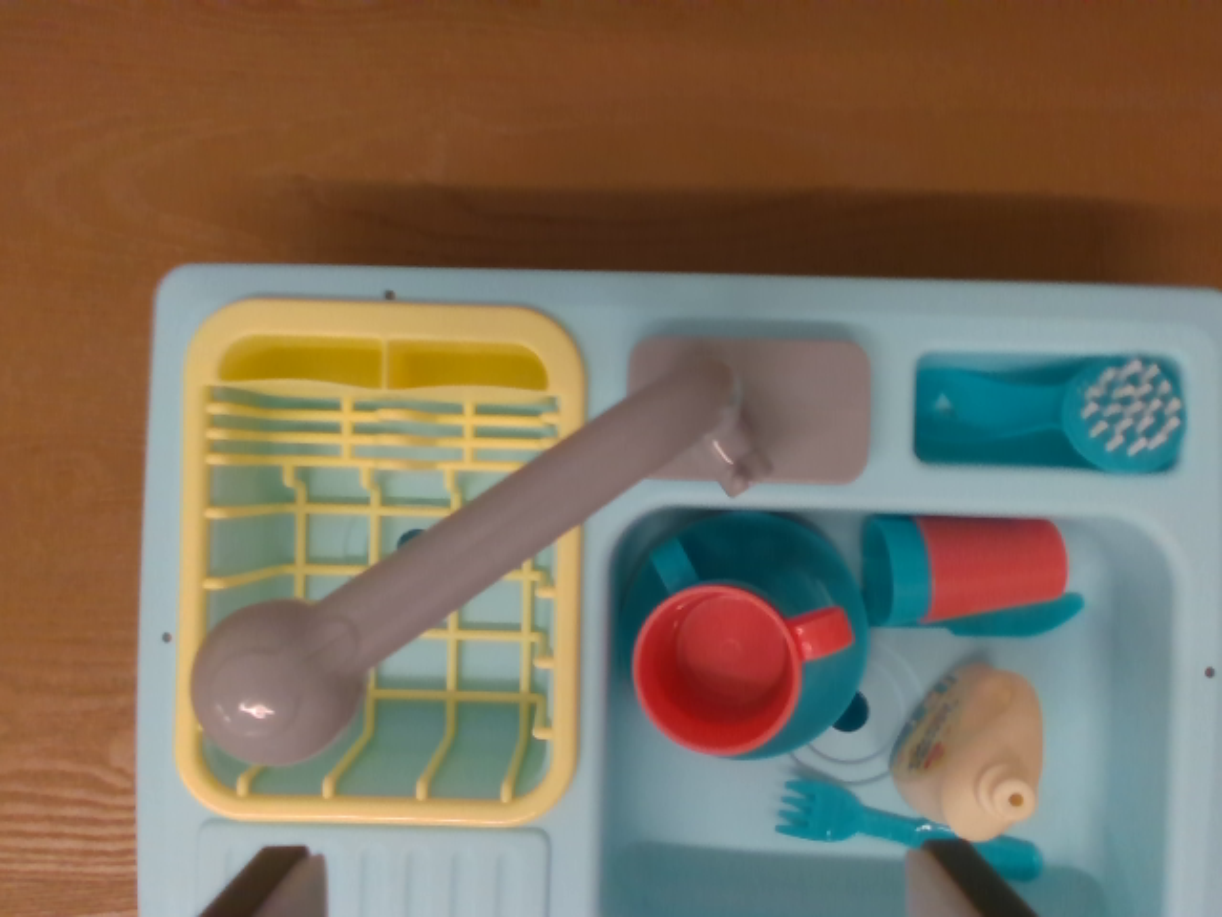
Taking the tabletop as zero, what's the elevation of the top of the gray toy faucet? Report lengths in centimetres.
30.1 centimeters
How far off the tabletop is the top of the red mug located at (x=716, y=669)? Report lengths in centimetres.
11.6 centimeters
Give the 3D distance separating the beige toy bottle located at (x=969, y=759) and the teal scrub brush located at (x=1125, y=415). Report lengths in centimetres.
12.8 centimeters
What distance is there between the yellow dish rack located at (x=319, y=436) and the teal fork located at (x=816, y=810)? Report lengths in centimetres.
24.4 centimeters
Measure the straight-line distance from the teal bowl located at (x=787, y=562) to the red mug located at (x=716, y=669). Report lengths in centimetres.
5.4 centimeters
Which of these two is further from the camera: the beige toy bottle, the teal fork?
the teal fork
